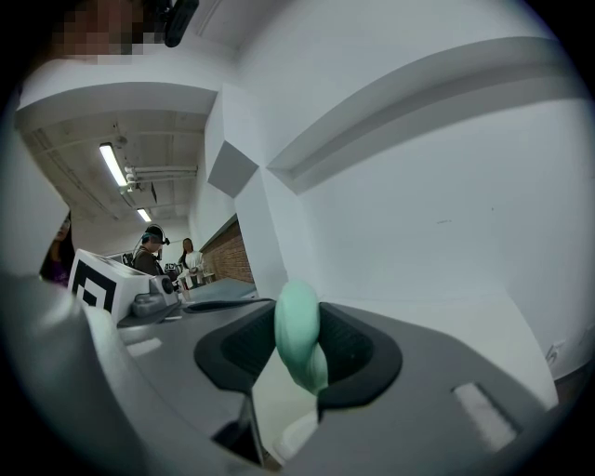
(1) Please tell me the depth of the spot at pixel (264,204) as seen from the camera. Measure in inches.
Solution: The depth is 24 in.
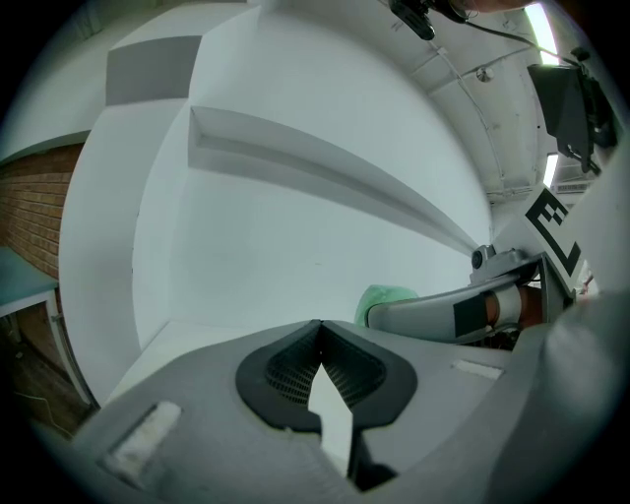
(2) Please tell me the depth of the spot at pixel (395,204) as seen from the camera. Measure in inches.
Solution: The depth is 33 in.
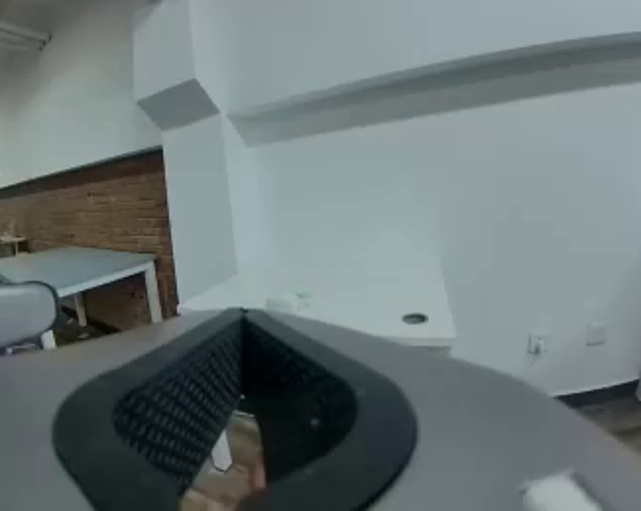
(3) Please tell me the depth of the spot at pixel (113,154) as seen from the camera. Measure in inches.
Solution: The depth is 58 in.
